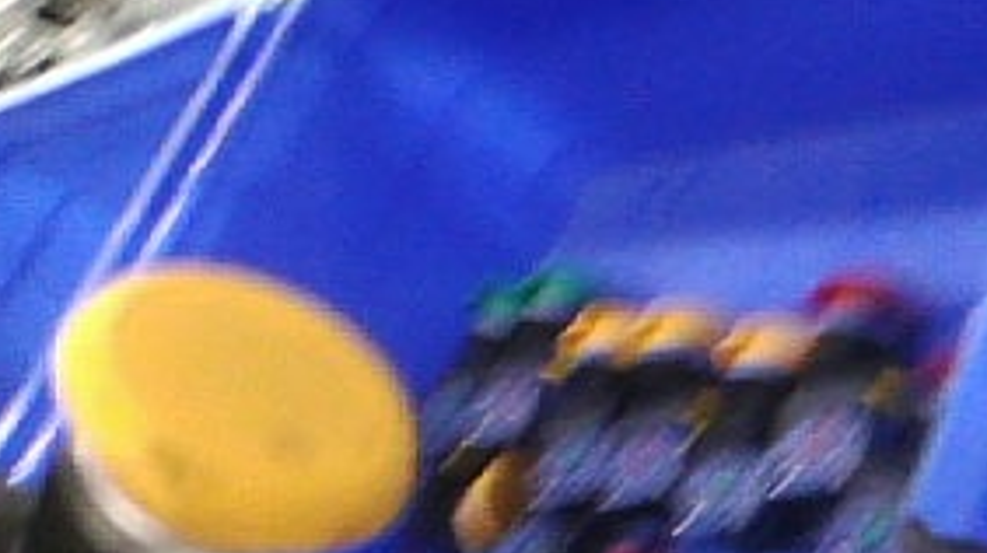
Measured across, the yellow button seen at 229,400 comes to 3.7 cm.
